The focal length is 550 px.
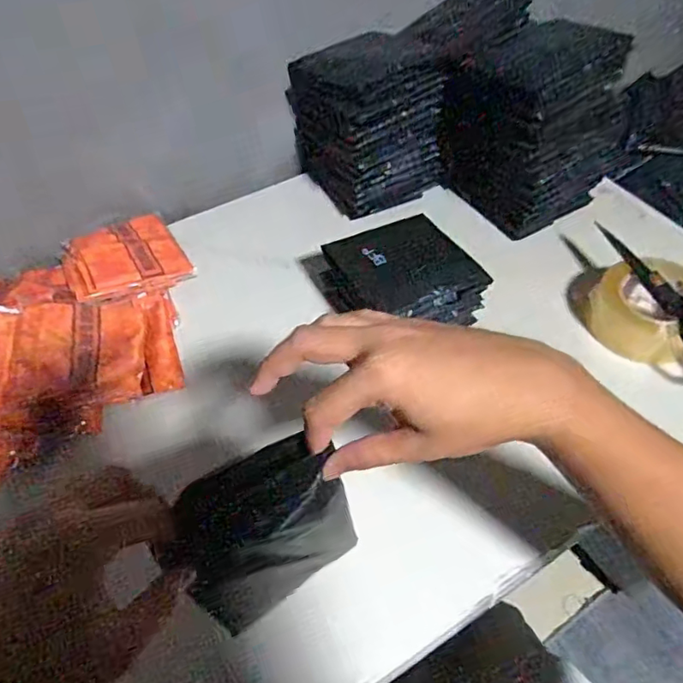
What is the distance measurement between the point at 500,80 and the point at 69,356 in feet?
1.93

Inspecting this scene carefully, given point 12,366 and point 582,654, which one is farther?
point 582,654

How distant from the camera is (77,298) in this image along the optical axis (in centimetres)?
60.0

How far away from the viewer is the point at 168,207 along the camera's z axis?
0.74 meters

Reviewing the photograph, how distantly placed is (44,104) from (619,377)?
0.73m

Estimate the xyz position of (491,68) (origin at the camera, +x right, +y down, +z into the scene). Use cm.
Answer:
(17.9, -32.5, 68.5)

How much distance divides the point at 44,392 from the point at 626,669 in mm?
1128

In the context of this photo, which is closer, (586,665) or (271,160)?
(271,160)

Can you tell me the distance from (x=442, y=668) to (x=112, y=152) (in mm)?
717

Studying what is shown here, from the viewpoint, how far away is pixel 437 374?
0.29 metres

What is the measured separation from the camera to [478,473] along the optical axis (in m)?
0.52

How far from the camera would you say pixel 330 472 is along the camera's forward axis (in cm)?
32.4

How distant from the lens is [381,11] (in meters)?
0.70

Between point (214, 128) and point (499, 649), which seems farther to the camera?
point (214, 128)

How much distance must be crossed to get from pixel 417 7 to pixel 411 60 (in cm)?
5.6

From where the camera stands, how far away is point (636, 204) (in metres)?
0.78

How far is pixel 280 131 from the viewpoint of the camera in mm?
756

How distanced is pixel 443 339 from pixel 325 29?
560mm

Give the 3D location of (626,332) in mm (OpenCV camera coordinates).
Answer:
(323, -8, 630)

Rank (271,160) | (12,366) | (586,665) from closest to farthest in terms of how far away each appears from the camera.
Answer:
(12,366), (271,160), (586,665)

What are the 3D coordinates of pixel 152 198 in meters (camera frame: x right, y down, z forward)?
(-0.252, -0.188, 0.732)

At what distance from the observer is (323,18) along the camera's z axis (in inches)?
27.63

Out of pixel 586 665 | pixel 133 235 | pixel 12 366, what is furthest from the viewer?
pixel 586 665
